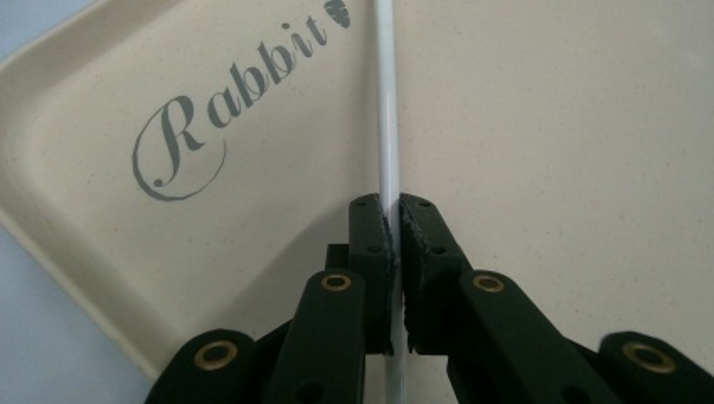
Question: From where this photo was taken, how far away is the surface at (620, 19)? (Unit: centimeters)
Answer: 15.8 cm.

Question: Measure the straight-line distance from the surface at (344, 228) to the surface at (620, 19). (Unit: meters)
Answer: Looks like 0.153 m.

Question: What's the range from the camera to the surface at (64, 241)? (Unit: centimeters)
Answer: Its depth is about 10.3 cm.

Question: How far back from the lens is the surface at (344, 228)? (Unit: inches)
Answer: 4.6 in, roughly.

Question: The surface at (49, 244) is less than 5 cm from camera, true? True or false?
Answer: False.

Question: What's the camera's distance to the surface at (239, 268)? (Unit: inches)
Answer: It's 4.3 in away.

